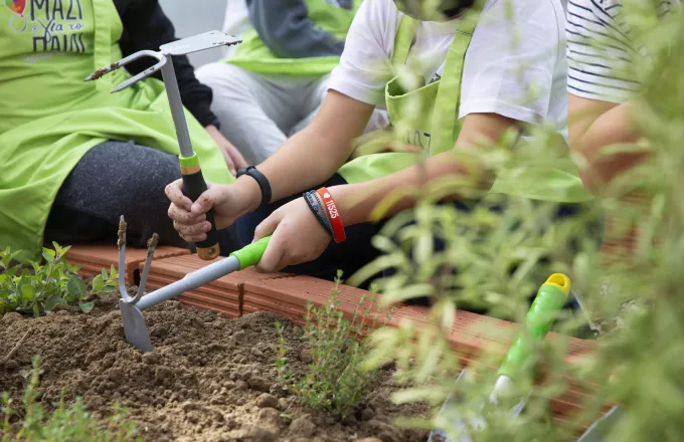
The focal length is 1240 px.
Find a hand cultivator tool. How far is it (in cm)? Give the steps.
Pixel: (178, 114)
Opposite edges: (164, 45), (208, 258)
Span in the image = sqrt((208 - 164)^2 + (258 - 45)^2) = 217 px
True span: about 31.0 cm
Depth = focal length * true span / span in the image = 1240 * 31.0 / 217 = 177.1 cm
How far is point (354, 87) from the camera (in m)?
1.977
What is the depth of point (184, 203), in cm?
183.8
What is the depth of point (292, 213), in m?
1.809
